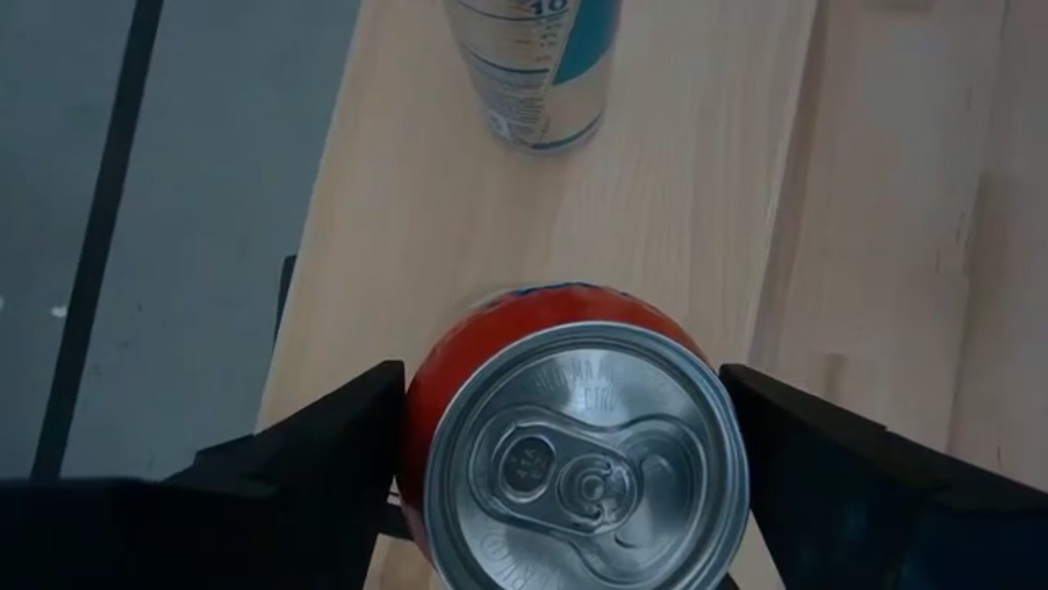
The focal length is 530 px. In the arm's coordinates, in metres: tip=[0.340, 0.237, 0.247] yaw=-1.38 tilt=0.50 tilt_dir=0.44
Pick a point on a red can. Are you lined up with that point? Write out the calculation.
Red can: pixel (564, 443)
Where the gripper would land: (576, 393)
Offset right in the picture: about -0.001 m
Offset up in the picture: about -0.008 m
Picture right, in the arm's axes = (cos(yaw), sin(yaw)) = (cos(-1.38), sin(-1.38)) = (0.190, -0.982)
Picture up, in the arm's axes = (-sin(yaw), cos(yaw)) = (0.982, 0.190)
Move = offset right * picture right + offset up * picture up = -0.001 * (0.190, -0.982) + (-0.008) * (0.982, 0.190) = (-0.008, -0.001) m
Target = tip + move = (0.340, 0.237) + (-0.008, -0.001) = (0.332, 0.236) m
Length of the move = sqrt((-0.008)^2 + (-0.001)^2) = 0.008 m
Lined up (within 0.02 m)? 0.008 < 0.02, so yes
